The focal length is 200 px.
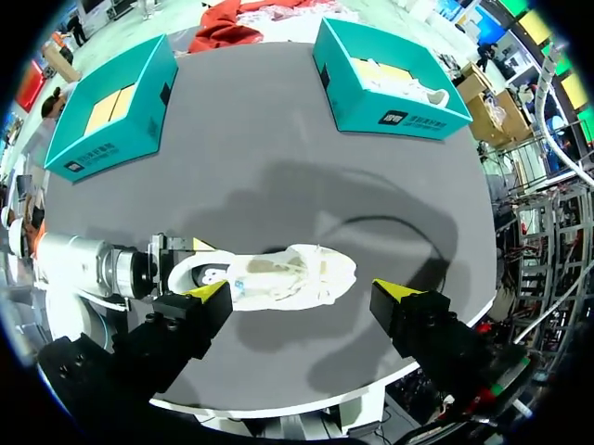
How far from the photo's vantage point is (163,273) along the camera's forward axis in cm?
25.7

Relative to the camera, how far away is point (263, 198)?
0.353 meters

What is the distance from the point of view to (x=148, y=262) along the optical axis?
8.97 inches

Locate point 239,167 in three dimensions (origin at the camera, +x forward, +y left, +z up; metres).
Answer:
(0.356, 0.113, 0.089)

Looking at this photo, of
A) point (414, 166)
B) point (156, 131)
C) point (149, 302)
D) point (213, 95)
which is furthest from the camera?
point (414, 166)

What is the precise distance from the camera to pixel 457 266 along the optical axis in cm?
40.7

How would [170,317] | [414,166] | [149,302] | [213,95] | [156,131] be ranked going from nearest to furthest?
1. [170,317]
2. [149,302]
3. [156,131]
4. [213,95]
5. [414,166]

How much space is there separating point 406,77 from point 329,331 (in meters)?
0.776

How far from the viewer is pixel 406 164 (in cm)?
41.7

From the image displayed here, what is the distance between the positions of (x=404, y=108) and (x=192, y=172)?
1.435 ft

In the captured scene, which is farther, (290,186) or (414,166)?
(414,166)

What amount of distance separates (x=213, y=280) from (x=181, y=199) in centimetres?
16.8

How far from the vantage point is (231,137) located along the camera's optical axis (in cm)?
36.2

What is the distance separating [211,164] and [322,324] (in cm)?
37.6

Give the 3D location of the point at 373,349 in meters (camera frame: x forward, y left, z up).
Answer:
(0.339, -0.166, -0.303)

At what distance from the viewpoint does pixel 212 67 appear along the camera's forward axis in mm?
385

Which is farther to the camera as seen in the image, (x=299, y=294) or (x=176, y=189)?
(x=176, y=189)

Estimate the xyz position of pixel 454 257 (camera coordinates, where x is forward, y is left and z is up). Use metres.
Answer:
(0.409, -0.427, -0.119)

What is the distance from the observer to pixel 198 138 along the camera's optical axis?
13.83 inches

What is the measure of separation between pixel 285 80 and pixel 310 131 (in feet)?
0.549

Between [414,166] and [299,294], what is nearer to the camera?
[299,294]

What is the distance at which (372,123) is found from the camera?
37.0 centimetres

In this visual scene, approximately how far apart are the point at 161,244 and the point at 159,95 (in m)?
0.333
